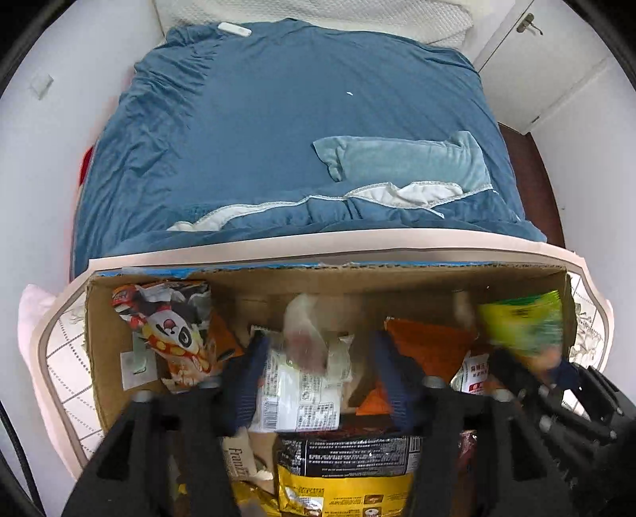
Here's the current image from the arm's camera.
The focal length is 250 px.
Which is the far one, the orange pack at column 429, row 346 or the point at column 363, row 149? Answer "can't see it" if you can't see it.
Looks like the point at column 363, row 149.
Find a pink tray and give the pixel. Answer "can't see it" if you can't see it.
can't see it
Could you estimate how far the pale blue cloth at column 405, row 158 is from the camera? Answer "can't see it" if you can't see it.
The camera is 0.514 m from the pale blue cloth at column 405, row 158.
